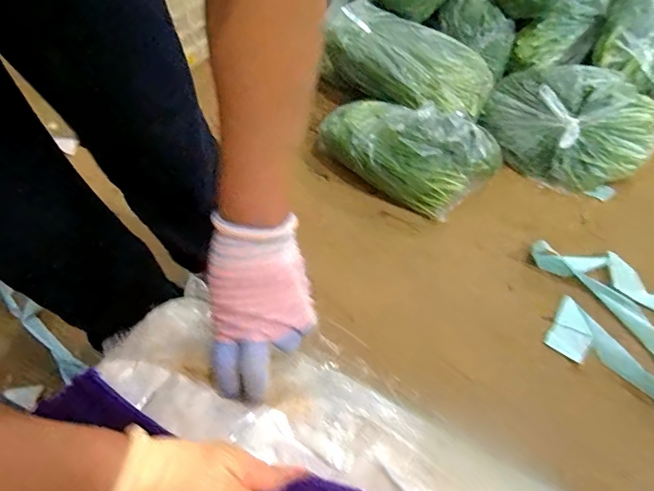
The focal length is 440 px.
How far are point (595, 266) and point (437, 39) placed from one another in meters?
0.65

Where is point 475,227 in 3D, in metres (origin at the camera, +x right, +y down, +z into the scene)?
(0.355, -0.043, 1.052)

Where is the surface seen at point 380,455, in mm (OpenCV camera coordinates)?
(39, 152, 318)

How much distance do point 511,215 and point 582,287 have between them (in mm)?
226

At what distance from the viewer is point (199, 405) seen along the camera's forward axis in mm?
358

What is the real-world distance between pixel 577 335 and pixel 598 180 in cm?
41.9

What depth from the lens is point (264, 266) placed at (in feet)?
1.09

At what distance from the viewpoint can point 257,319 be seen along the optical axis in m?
0.33

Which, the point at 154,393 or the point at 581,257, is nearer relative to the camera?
the point at 154,393

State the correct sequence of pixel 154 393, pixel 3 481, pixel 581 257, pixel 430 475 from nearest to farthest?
pixel 3 481 → pixel 430 475 → pixel 154 393 → pixel 581 257

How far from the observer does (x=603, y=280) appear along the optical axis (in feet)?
3.09

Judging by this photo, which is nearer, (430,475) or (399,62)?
(430,475)

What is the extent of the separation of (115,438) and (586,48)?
1327 millimetres

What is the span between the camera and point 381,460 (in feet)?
1.03

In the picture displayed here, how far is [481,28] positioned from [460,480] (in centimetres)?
113.6

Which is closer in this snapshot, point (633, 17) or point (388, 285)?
point (388, 285)

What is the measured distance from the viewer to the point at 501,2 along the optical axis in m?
1.13

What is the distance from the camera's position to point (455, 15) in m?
1.16

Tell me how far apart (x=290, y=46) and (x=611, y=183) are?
1.09 meters

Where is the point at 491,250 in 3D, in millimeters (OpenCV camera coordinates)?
(381, 11, 1018)

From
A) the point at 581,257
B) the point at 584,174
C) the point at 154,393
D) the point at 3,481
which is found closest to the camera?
the point at 3,481

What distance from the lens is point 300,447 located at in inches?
12.86

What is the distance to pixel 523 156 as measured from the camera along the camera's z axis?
1.11 m
